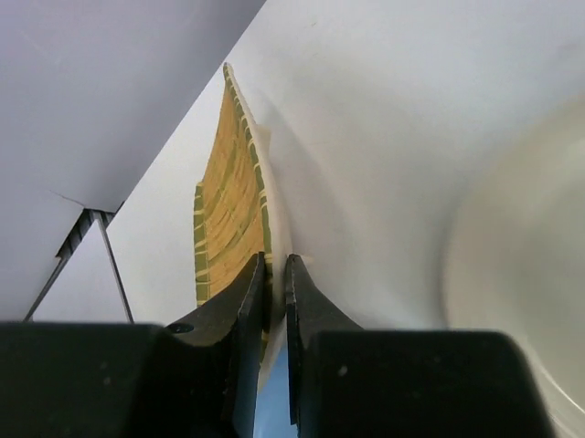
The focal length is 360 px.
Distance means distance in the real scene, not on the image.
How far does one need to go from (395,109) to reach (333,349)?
23.8 centimetres

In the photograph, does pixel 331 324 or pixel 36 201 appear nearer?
pixel 331 324

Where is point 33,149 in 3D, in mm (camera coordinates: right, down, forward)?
(-283, -82, 386)

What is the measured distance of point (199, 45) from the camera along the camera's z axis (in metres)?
0.386

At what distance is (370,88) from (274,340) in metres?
0.201

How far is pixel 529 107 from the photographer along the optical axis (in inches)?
7.68

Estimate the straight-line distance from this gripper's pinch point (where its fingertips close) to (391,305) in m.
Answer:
0.104

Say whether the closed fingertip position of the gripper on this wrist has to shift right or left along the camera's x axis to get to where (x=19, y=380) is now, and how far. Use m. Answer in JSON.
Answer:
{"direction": "left", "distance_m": 0.017}

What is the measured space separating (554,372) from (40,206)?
52.5 centimetres

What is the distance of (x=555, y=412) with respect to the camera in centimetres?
2.9

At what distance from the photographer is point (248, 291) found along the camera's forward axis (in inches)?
3.99

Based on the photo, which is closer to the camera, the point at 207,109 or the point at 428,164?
the point at 428,164

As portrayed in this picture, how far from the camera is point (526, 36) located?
20.2cm

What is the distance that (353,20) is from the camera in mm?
278

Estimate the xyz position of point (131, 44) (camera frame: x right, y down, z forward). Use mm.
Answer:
(-162, -181, 354)

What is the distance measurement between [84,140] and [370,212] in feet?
1.136

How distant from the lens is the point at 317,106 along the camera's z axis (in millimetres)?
284

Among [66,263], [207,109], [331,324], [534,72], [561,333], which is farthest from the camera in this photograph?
[66,263]

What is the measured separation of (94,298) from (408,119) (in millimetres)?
412

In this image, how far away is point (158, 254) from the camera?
1.244ft

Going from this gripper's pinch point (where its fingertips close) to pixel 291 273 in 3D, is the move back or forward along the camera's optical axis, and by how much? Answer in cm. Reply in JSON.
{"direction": "back", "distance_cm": 2.9}

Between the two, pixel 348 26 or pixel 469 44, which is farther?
pixel 348 26

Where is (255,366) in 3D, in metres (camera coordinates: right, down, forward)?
(-0.011, 0.044, 0.109)

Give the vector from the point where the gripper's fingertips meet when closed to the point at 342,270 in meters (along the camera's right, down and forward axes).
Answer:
(0.040, 0.015, 0.097)

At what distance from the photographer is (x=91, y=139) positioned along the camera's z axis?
410mm

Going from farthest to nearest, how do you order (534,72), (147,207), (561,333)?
1. (147,207)
2. (534,72)
3. (561,333)

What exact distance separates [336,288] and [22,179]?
0.388 m
